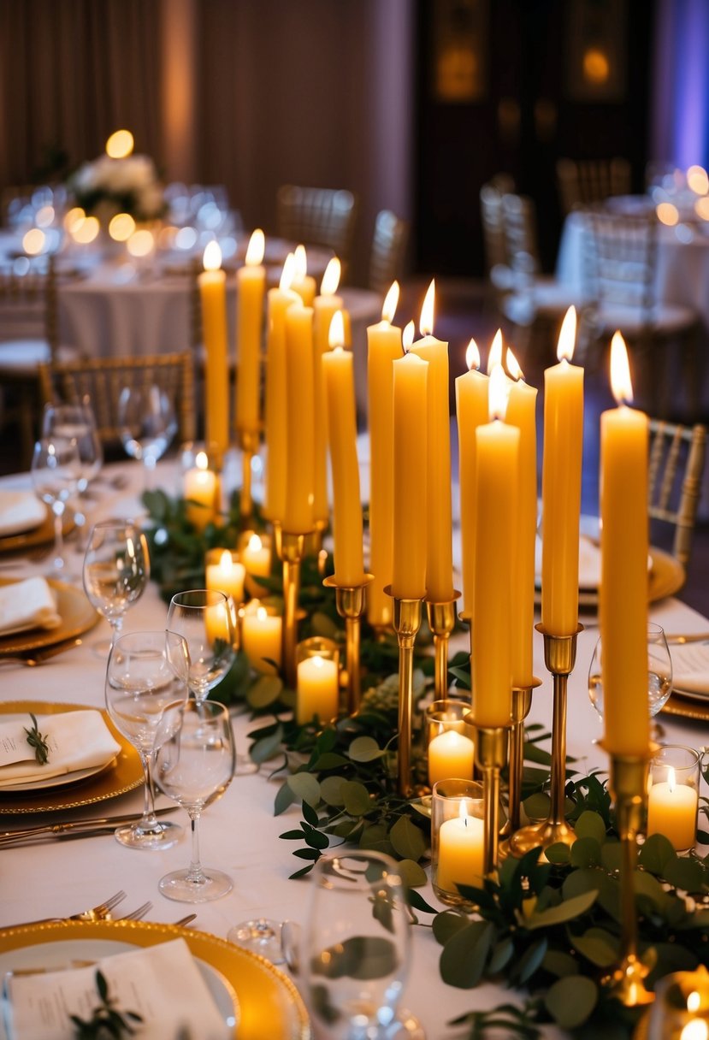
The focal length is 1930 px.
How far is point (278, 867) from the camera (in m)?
1.783
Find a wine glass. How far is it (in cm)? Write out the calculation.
Position in the image: (148, 715)
Opposite edges: (148, 631), (148, 847)
Size in pixels = 847 - 631 = 216 px
Real size ~ 20.7 cm
Depth = focal length * real size / size in pixels = 1930 * 20.7 / 216 = 185.0 cm
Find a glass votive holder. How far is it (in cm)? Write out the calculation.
Position in the image: (457, 839)
Opposite edges: (456, 906), (457, 779)
Size in pixels = sqrt((457 - 456)**2 + (906 - 779)**2) = 127 px
Real size ~ 11.2 cm
Depth = focal length * real size / size in pixels = 1930 * 11.2 / 127 = 170.2 cm
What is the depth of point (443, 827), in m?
1.703
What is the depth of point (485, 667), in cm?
156.2
